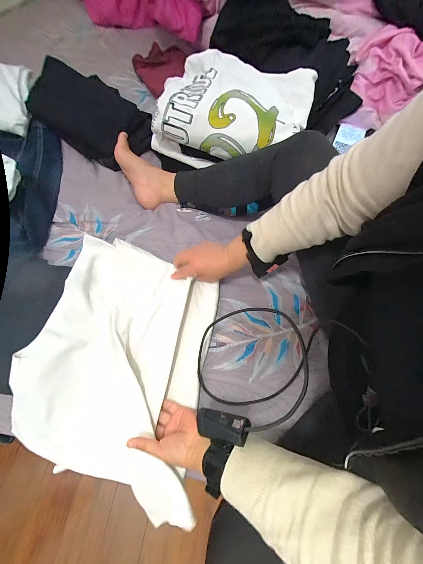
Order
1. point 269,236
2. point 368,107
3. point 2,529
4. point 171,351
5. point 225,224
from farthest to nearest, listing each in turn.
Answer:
point 2,529, point 368,107, point 225,224, point 171,351, point 269,236

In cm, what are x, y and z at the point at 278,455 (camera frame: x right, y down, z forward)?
(8.1, 21.0, 27.7)

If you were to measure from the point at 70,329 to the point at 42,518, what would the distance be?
811 mm

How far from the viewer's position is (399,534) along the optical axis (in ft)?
0.561

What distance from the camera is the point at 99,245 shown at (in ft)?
1.656

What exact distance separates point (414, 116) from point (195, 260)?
0.338m

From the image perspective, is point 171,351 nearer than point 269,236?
No

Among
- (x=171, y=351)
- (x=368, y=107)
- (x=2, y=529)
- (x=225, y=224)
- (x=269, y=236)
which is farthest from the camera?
(x=2, y=529)

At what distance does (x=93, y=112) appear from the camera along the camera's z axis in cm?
58.7

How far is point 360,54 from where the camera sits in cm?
62.3

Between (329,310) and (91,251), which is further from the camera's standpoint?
(91,251)

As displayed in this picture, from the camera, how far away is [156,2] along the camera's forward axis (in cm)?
62.2

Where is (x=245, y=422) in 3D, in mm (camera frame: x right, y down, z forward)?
(44, 184, 301)

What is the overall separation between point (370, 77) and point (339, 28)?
8.69 inches

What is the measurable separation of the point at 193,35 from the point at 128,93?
0.859ft

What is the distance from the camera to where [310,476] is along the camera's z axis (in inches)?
9.40

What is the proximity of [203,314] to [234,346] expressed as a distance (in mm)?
89

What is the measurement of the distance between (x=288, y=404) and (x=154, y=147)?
667mm

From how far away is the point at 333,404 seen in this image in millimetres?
380

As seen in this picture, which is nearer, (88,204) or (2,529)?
(88,204)

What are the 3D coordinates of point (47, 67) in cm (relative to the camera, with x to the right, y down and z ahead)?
(-39.8, -52.2, 55.8)

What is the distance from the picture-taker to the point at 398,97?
0.598 m

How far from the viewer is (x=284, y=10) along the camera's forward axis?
0.669 meters
